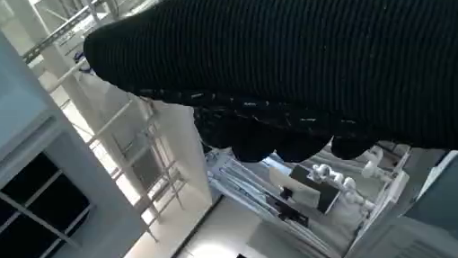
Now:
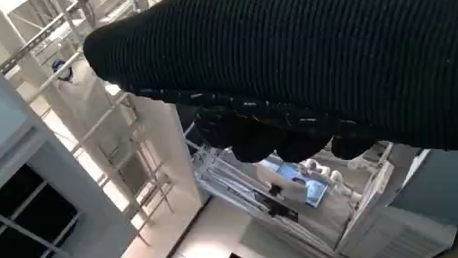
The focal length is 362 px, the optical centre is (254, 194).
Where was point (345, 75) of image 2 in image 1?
on the gripper
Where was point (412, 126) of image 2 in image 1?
on the gripper
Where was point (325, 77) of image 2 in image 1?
on the gripper
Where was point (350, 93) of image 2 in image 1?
on the gripper
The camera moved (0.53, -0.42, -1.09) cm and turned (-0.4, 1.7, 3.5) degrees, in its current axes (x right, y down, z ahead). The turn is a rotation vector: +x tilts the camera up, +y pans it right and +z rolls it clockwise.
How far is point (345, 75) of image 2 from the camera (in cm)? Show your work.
Match in image 1: it moves with the camera, so can't triangulate
Estimated depth: about 6.3 cm
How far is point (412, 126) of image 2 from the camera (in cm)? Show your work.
Match in image 1: it moves with the camera, so can't triangulate
Estimated depth: about 6.2 cm
